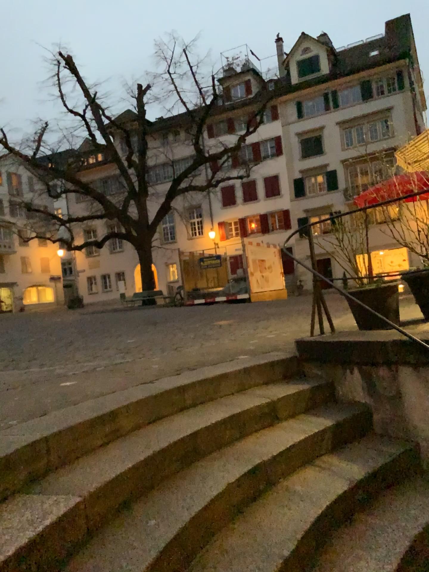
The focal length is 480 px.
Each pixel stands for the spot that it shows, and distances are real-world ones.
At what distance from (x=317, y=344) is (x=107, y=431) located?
1625 millimetres

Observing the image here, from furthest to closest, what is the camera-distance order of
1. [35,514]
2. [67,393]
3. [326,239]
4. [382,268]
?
[326,239] → [382,268] → [67,393] → [35,514]

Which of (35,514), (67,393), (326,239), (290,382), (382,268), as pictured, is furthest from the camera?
(326,239)

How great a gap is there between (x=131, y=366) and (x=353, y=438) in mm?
1792

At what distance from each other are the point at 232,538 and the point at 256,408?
104 centimetres

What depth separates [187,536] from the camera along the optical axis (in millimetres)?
1834

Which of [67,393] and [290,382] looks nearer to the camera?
[67,393]

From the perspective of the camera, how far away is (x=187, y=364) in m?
3.84

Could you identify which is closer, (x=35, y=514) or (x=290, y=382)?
(x=35, y=514)

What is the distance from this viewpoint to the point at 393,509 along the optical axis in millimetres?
2459

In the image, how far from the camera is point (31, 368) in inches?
167

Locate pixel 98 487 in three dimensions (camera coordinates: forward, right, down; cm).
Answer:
(183, -44, 79)

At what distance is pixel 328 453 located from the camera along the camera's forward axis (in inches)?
112

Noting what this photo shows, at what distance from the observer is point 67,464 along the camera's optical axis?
6.82 ft

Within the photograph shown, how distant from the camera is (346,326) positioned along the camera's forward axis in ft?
12.5

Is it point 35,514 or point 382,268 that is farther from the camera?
point 382,268

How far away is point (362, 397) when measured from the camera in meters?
3.22

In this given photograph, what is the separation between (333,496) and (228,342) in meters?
2.52

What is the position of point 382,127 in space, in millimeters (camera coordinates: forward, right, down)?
(3783, 1336, -1208)

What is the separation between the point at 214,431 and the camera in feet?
8.63

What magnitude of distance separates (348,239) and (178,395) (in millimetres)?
2064

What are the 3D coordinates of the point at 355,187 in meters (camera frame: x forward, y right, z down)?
(4.10, 1.22, -0.79)

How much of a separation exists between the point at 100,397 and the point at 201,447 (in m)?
0.66
